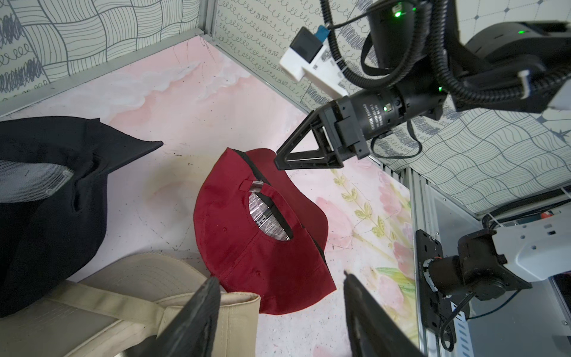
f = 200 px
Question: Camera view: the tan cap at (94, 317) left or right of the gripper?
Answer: Hmm, left.

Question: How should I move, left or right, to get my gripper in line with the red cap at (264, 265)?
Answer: My answer: left.

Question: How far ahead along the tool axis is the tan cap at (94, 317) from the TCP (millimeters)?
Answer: 46 mm more.

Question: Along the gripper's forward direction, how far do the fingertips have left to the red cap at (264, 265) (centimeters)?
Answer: 13.0 cm from the fingertips.

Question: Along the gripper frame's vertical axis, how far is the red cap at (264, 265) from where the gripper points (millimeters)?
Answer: The gripper should go 143 mm down.

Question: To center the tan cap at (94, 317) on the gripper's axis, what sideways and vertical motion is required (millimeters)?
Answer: Shift 172 mm left and 106 mm down.

